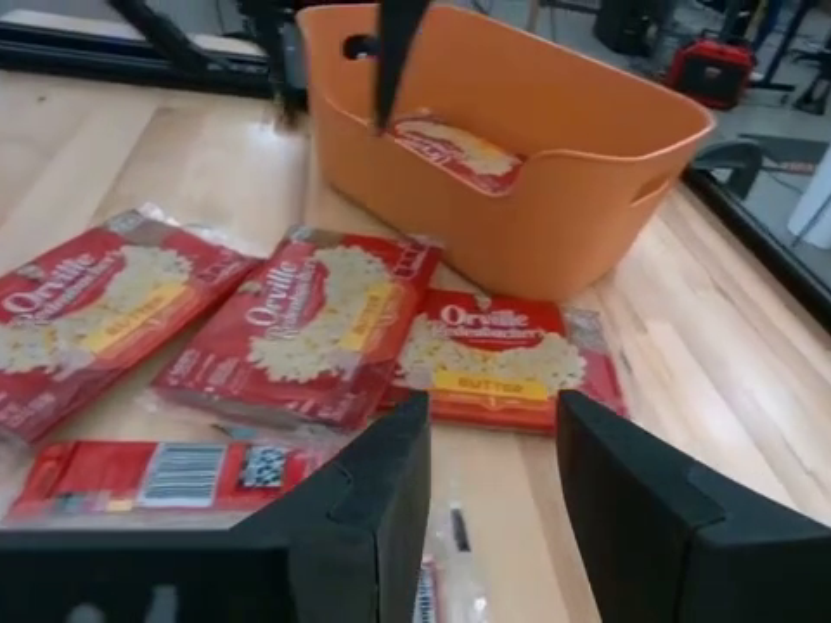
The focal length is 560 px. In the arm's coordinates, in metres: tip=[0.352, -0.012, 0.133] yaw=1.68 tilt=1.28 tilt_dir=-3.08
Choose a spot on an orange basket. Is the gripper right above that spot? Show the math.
Orange basket: pixel (601, 130)
Spot straight below the gripper: below the picture
Gap right in the picture ~ 0.125 m
Gap up in the picture ~ 0.382 m
Picture right, in the arm's axes = (cos(yaw), sin(yaw)) = (cos(1.68), sin(1.68)) = (-0.109, 0.994)
Picture up, in the arm's axes = (-sin(yaw), cos(yaw)) = (-0.994, -0.109)
Move = gap right * picture right + gap up * picture up = 0.125 * (-0.109, 0.994) + 0.382 * (-0.994, -0.109) = (-0.393, 0.083) m
New position = tip + move = (0.352, -0.012) + (-0.393, 0.083) = (-0.041, 0.071) m
Distance to move = sqrt((-0.393)**2 + 0.083**2) = 0.402 m
Lined up (within 0.02 m)? 0.402 >= 0.02, so no
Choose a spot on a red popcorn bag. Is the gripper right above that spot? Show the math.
Red popcorn bag: pixel (286, 364)
Spot straight below the gripper: below the picture
Gap right in the picture ~ -0.071 m
Gap up in the picture ~ 0.131 m
Picture right, in the arm's axes = (cos(yaw), sin(yaw)) = (cos(1.68), sin(1.68)) = (-0.109, 0.994)
Picture up, in the arm's axes = (-sin(yaw), cos(yaw)) = (-0.994, -0.109)
Move = gap right * picture right + gap up * picture up = -0.071 * (-0.109, 0.994) + 0.131 * (-0.994, -0.109) = (-0.122, -0.085) m
New position = tip + move = (0.352, -0.012) + (-0.122, -0.085) = (0.230, -0.097) m
Distance to move = sqrt((-0.122)**2 + (-0.085)**2) = 0.149 m
Lined up (within 0.02 m)? 0.149 >= 0.02, so no
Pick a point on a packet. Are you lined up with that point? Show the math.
Packet: pixel (497, 348)
Spot straight below the gripper: below the picture
Gap right in the picture ~ 0.040 m
Gap up in the picture ~ 0.169 m
Picture right, in the arm's axes = (cos(yaw), sin(yaw)) = (cos(1.68), sin(1.68)) = (-0.109, 0.994)
Picture up, in the arm's axes = (-sin(yaw), cos(yaw)) = (-0.994, -0.109)
Move = gap right * picture right + gap up * picture up = 0.040 * (-0.109, 0.994) + 0.169 * (-0.994, -0.109) = (-0.172, 0.021) m
New position = tip + move = (0.352, -0.012) + (-0.172, 0.021) = (0.180, 0.009) m
Distance to move = sqrt((-0.172)**2 + 0.021**2) = 0.173 m
Lined up (within 0.02 m)? 0.173 >= 0.02, so no
